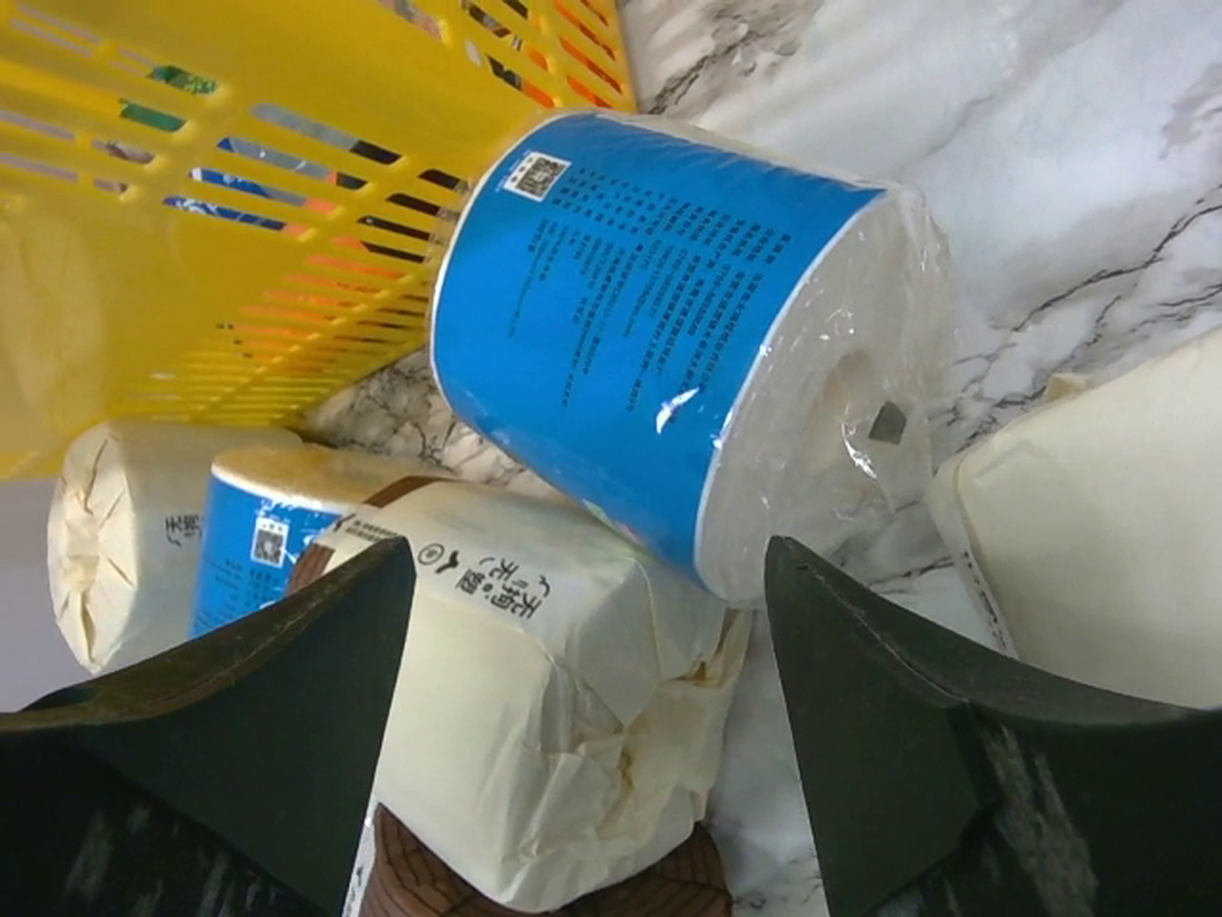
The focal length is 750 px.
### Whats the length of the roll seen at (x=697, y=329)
I'd put the roll seen at (x=697, y=329) at 0.130 m.

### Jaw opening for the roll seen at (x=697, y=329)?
I'd say 0.093 m.

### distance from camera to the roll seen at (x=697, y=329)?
I'd estimate 0.156 m.

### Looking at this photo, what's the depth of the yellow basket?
About 0.238 m from the camera.

